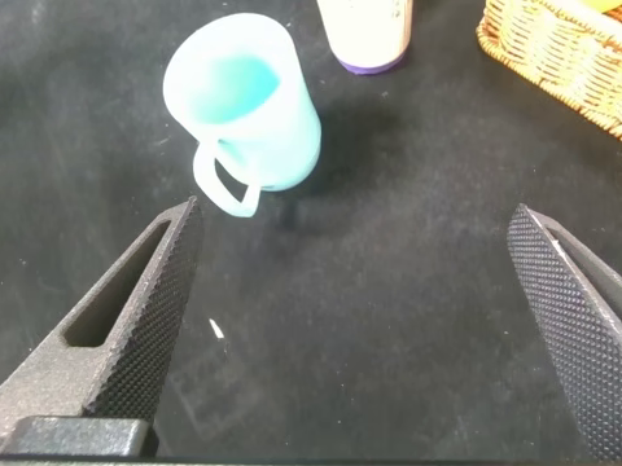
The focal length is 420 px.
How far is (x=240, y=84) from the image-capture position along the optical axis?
263 mm

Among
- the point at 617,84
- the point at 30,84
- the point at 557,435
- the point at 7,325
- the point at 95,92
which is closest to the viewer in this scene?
the point at 557,435

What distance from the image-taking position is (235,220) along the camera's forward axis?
1.015 ft

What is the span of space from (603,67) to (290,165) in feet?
0.630

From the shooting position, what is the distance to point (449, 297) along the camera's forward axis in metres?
0.251

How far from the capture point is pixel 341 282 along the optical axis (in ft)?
0.892

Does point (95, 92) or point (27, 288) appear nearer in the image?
point (27, 288)

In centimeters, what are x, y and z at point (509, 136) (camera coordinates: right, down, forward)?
(13.2, -6.4, 27.4)

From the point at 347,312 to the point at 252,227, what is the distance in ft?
0.307

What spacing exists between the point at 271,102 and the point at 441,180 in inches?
4.86

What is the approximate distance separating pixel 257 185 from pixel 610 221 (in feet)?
0.714

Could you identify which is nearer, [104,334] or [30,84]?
[104,334]

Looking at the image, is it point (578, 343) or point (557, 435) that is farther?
point (557, 435)

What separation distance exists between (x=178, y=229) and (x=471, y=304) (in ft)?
0.619

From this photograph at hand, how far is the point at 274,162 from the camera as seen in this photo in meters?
0.269

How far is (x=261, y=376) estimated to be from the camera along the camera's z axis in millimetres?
266

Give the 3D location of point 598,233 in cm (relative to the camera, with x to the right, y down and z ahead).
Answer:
(16.8, 0.0, 23.9)

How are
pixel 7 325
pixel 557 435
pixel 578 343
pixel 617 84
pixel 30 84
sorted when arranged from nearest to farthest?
1. pixel 578 343
2. pixel 557 435
3. pixel 617 84
4. pixel 7 325
5. pixel 30 84

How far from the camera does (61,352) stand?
0.272 feet

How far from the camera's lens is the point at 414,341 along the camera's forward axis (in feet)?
0.813

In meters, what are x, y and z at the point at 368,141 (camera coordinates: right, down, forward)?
(0.042, -0.065, 0.302)

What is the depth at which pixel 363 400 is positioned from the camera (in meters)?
0.244

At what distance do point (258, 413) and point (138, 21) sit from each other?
0.384 meters
